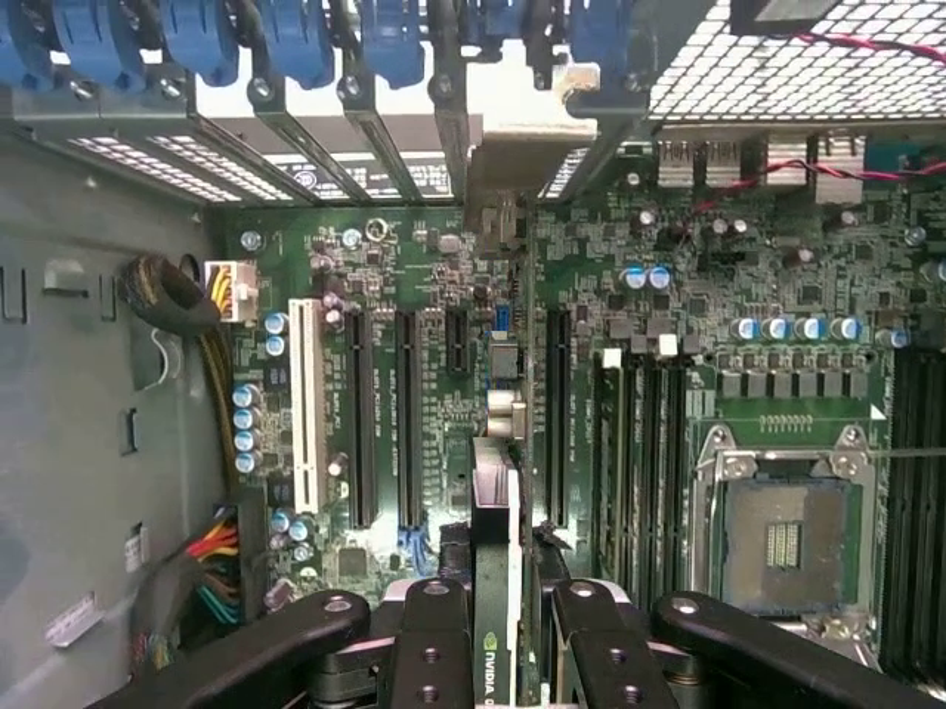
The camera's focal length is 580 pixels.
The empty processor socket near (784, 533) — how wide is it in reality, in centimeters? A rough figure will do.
About 6 cm
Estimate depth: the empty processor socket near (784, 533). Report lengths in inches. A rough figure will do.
About 10 in
